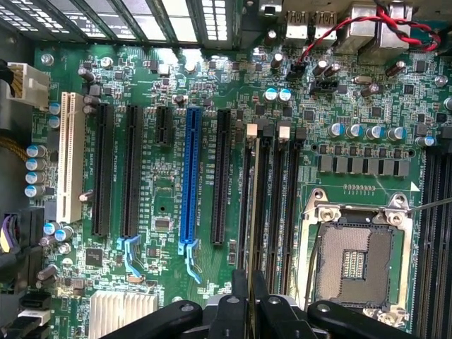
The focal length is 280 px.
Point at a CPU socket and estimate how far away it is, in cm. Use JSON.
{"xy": [353, 261], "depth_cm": 19.2}
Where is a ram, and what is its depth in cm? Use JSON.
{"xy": [254, 206], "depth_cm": 19.3}
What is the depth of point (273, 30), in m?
0.185
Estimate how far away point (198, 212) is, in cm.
19.5
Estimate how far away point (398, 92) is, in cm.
18.9
